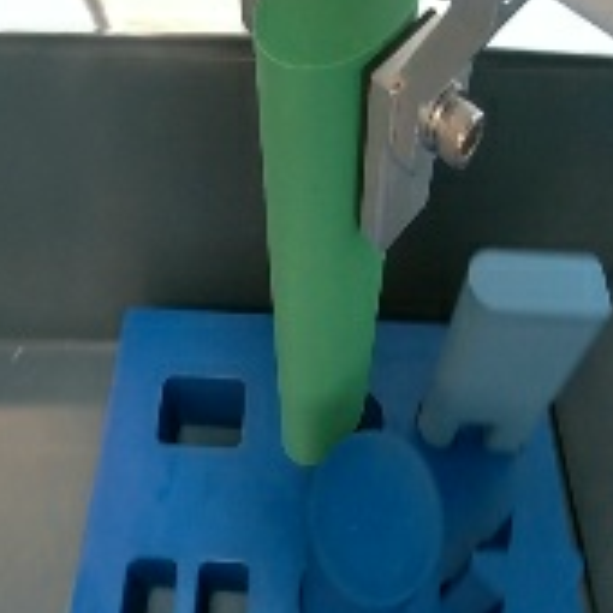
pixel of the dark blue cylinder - [369, 549]
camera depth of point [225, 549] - 0.266 metres.
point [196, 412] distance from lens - 0.330 metres.
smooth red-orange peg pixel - Not in view.
